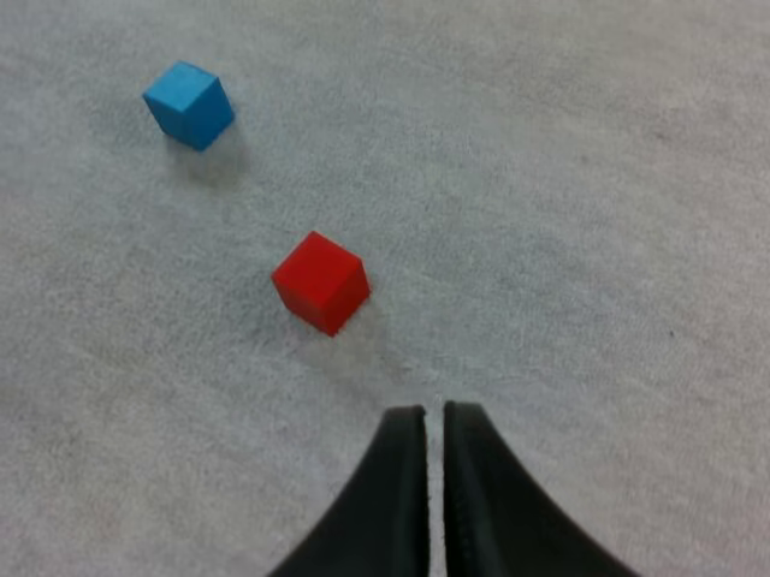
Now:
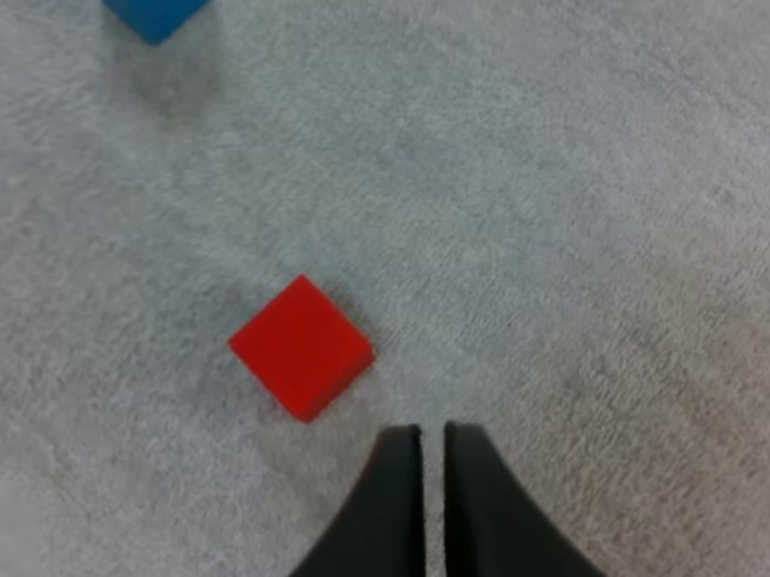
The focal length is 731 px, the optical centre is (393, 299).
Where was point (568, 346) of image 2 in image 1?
[497, 261]
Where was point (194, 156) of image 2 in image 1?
[235, 204]
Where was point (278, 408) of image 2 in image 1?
[311, 332]
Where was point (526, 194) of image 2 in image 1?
[452, 184]
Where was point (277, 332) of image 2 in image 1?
[302, 263]
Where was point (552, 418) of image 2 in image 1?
[495, 303]
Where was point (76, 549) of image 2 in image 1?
[184, 443]
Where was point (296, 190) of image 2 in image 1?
[304, 209]
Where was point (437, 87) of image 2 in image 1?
[384, 139]
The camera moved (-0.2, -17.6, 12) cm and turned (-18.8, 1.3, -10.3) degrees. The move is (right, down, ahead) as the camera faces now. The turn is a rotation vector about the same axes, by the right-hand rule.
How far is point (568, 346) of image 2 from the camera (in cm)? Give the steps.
In image 1: (497, 261)
Lens distortion: small
Without the rotation = (497, 261) rotated by (18.8, -1.3, 10.3) degrees = (515, 29)
Parallax in y = 29 − 346 = -317 px
Pixels from centre = 29 − 299 = -270 px
Depth = (focal length × move down − pixels from centre × move ahead) ÷ parallax = (731 × (-17.6) − (-270) × 12) ÷ (-317) = (-12865.6 − (-3240)) ÷ (-317) = -9625.6 ÷ (-317) = 30.4 cm
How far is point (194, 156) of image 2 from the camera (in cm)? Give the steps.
In image 1: (235, 204)
Lens distortion: small
Without the rotation = (235, 204) rotated by (18.8, -1.3, 10.3) degrees = (244, -94)
Parallax in y = -94 − 156 = -250 px
Pixels from centre = -94 − 299 = -393 px
Depth = (focal length × move down − pixels from centre × move ahead) ÷ parallax = (731 × (-17.6) − (-393) × 12) ÷ (-250) = (-12865.6 − (-4716)) ÷ (-250) = -8149.6 ÷ (-250) = 32.6 cm
